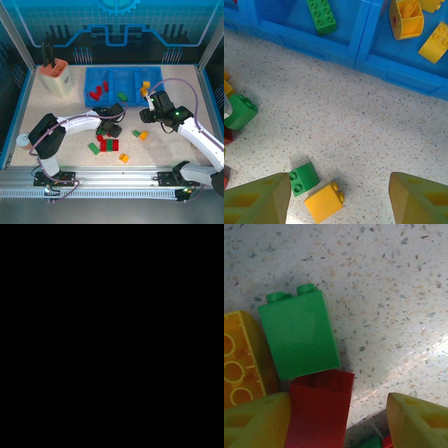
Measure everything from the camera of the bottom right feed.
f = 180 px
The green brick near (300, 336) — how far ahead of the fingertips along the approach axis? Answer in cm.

1.0 cm.

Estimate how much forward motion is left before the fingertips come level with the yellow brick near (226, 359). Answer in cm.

2.2 cm.

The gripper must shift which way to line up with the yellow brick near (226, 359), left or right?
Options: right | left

left

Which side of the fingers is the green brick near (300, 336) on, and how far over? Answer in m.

Left: 0.018 m.

